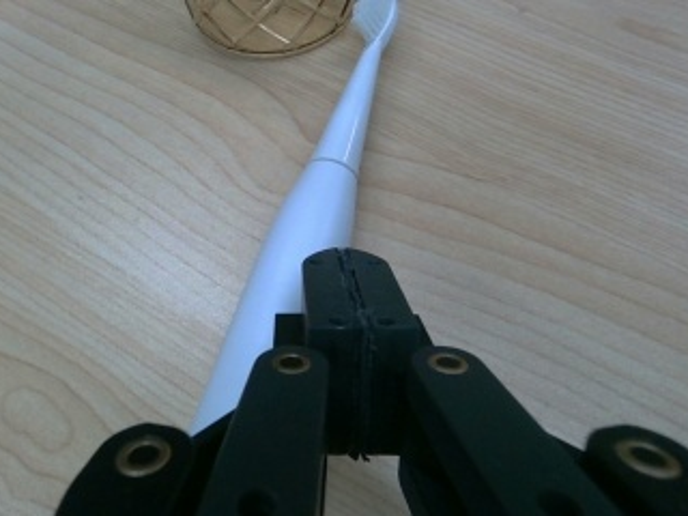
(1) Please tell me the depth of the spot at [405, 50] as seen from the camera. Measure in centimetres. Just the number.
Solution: 18.1
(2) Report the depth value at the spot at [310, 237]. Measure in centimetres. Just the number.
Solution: 11.8
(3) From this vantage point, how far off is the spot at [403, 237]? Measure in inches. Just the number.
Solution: 5.8
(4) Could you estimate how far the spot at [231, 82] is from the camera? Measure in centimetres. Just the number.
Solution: 17.5
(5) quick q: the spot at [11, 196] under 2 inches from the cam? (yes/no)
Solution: no
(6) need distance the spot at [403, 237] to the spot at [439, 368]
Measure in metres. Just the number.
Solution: 0.079
